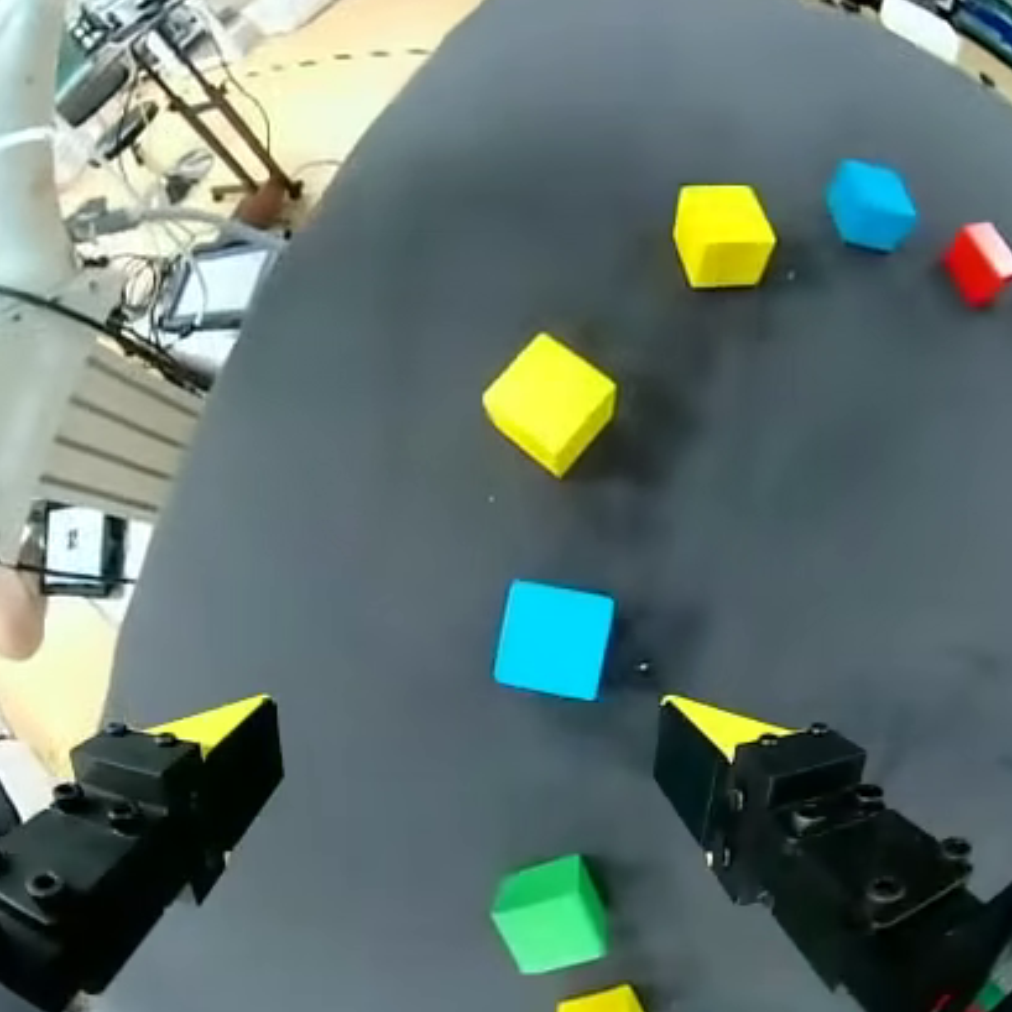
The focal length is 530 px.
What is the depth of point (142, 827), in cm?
5.2
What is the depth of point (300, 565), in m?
0.20
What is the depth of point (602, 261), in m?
0.19
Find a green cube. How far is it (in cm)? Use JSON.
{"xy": [550, 916], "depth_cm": 12.7}
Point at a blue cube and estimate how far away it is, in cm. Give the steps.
Pixel: (555, 627)
Endpoints: (500, 629), (604, 650)
Apparent span = √((604 - 500)² + (650 - 629)²) = 106 px
Actual span ≈ 3.0 cm
Distance = focal length · actual span / apparent span = 530 · 3.0 / 106 = 15.0 cm
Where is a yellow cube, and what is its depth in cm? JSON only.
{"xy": [726, 241], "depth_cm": 15.2}
